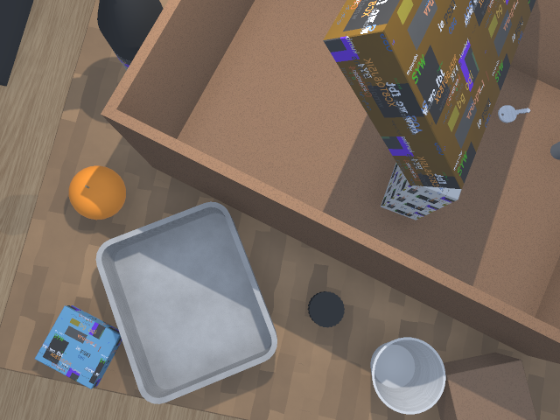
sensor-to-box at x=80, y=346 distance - 64.5 centimeters.
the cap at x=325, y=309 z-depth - 65.8 centimeters.
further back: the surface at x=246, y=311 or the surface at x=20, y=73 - The surface at x=20, y=73.
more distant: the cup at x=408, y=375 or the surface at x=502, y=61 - The cup at x=408, y=375.
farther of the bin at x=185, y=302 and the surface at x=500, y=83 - The bin at x=185, y=302.
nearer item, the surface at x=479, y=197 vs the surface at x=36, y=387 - The surface at x=479, y=197.
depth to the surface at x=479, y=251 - 70.0 centimeters.
